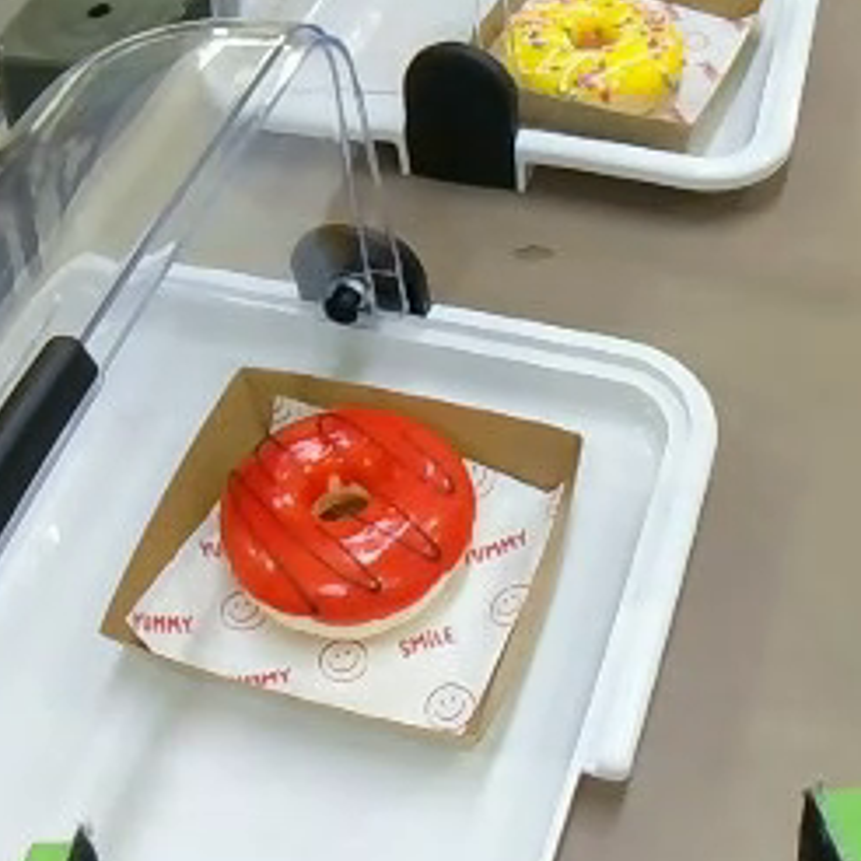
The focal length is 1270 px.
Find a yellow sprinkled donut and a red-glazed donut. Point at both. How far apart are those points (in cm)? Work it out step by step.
Yellow sprinkled donut: at (607, 50), depth ~ 61.1 cm
Red-glazed donut: at (348, 516), depth ~ 45.4 cm
Offset across the image ~ 25.5 cm
Depth offset = 61.1 - 45.4 = 15.7 cm
Distance = sqrt(offset across the image**2 + depth offset**2) = sqrt(25.5**2 + 15.7**2) = 29.9 cm
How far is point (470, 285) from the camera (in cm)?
56.7
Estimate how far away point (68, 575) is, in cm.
48.6
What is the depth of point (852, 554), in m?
0.466
